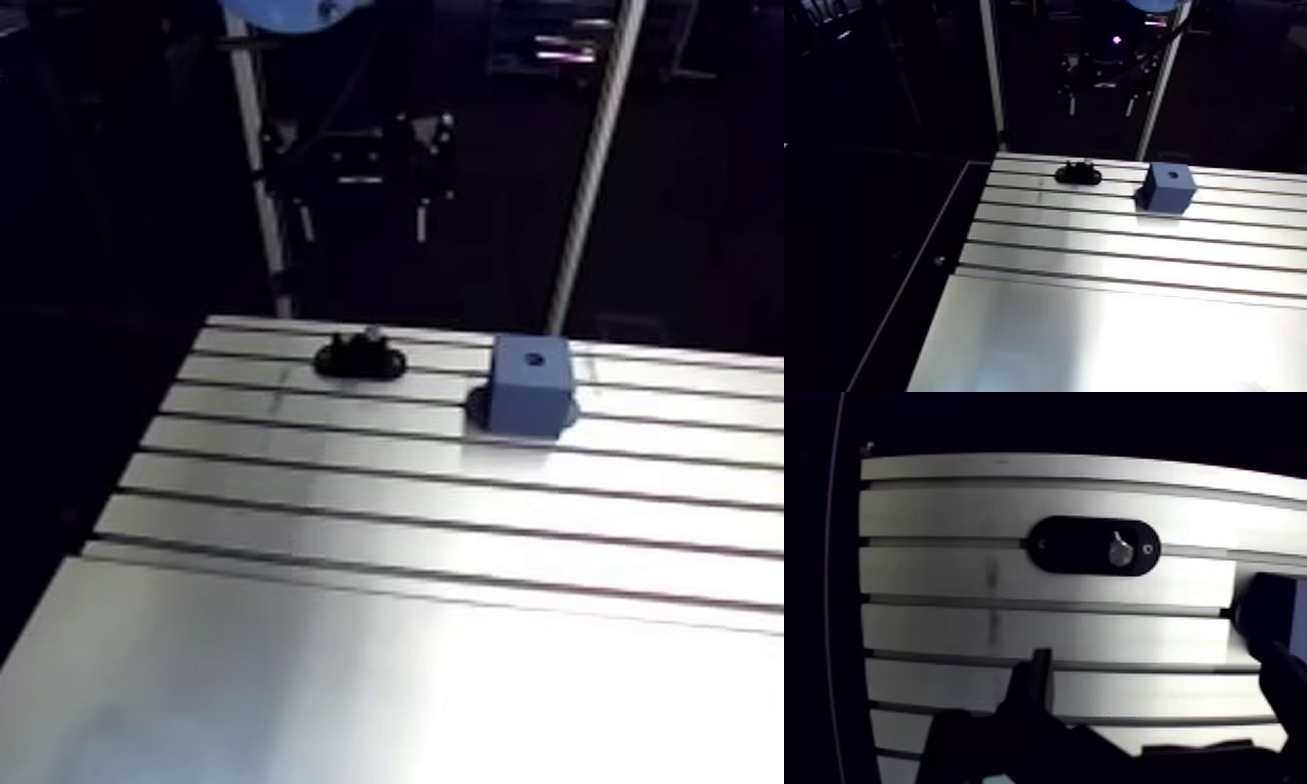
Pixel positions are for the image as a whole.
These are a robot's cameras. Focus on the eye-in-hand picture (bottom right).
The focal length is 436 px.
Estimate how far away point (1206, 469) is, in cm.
33.8
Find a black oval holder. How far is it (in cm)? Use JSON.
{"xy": [1070, 544], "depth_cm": 33.3}
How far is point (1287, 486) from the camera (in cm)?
34.1
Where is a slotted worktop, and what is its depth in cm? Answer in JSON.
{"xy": [946, 631], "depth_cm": 35.5}
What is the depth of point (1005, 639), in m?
0.357
